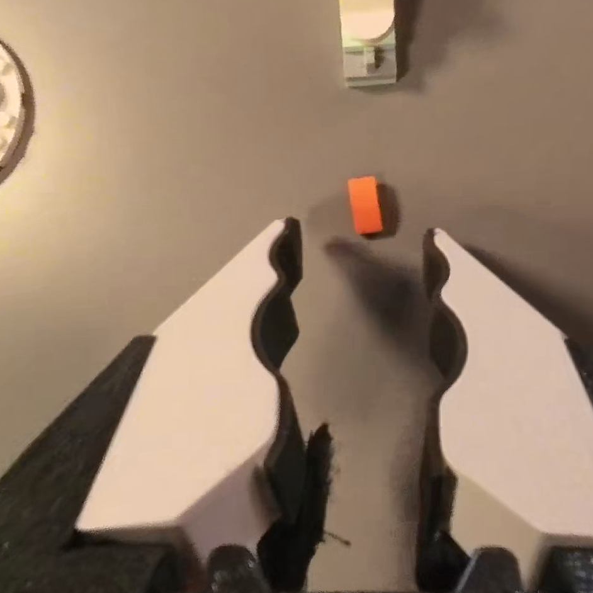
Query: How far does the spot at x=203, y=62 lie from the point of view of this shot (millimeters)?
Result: approximately 170 mm
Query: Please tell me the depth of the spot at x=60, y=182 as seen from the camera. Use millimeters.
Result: approximately 175 mm
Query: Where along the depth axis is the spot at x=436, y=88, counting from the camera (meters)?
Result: approximately 0.157 m
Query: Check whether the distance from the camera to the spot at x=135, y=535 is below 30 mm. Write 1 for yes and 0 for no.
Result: 0
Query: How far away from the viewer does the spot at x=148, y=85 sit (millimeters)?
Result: approximately 173 mm
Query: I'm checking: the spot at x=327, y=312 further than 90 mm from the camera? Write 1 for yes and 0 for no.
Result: 1
